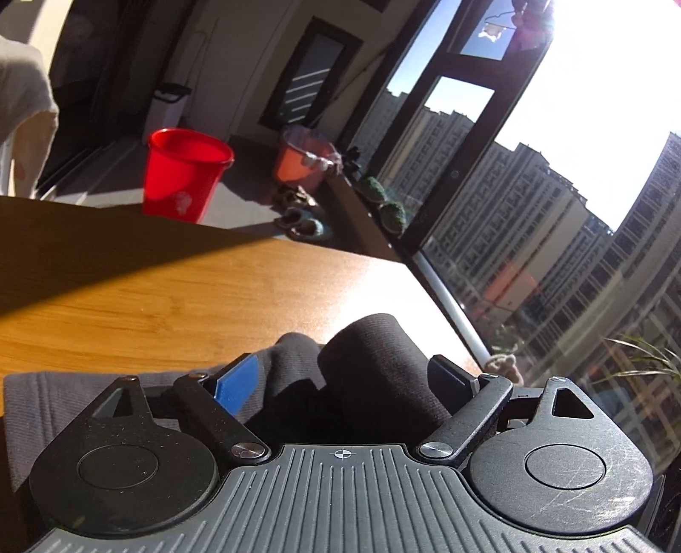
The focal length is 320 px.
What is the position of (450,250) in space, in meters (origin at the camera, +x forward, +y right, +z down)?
(1.340, 0.469, -0.135)

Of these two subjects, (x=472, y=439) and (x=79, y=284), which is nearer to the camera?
(x=472, y=439)

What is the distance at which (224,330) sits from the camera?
23.8 centimetres

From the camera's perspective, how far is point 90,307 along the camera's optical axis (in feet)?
0.590

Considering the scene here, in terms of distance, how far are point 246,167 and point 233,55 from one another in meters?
0.863

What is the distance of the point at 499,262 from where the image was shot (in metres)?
1.153

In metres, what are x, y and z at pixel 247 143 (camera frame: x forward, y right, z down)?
(2.171, -0.722, -1.041)

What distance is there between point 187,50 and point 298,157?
3.865 feet

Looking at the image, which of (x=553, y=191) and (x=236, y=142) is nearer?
(x=553, y=191)

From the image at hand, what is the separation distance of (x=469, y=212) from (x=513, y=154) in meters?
0.326

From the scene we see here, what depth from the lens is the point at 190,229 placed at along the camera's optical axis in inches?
12.21

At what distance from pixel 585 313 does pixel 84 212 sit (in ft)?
4.252

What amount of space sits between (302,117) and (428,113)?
1.043m

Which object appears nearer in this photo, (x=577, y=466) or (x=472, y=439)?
(x=577, y=466)

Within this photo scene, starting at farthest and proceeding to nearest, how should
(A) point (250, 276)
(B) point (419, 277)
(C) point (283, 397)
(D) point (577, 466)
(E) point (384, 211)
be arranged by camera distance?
(E) point (384, 211) > (B) point (419, 277) > (A) point (250, 276) > (C) point (283, 397) > (D) point (577, 466)

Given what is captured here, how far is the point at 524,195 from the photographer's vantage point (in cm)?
107.5

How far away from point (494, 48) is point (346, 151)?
4.415ft

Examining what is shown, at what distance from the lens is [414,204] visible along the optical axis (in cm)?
162.8

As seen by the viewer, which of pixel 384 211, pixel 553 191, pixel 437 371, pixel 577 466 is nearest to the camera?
pixel 577 466

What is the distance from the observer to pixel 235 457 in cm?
5.8

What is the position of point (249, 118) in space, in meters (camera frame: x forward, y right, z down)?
(2.087, -0.701, -1.211)

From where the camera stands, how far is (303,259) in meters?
0.374

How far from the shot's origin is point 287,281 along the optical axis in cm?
32.8
